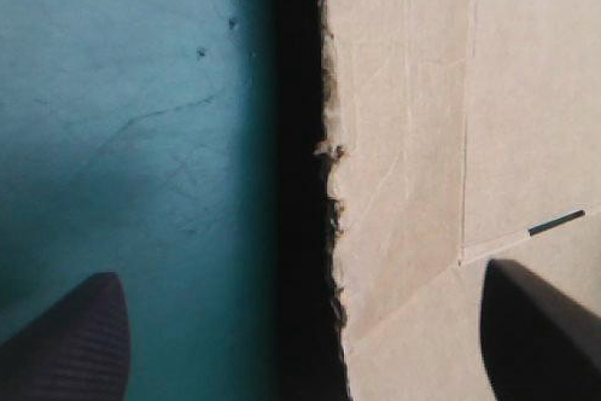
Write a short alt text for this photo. A close view between two dark gripper fingers shows a worn teal surface on the left and brown cardboard with a ragged edge on the right.
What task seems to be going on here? The gripper seems to be positioned over the edge of some cardboard, perhaps to grasp or handle it, though the exact task isn't clear.
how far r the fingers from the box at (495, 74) 6.8 in, roughly.
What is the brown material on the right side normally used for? Packing and shipping things
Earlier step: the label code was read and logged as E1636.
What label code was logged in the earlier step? The label code logged was E1636.
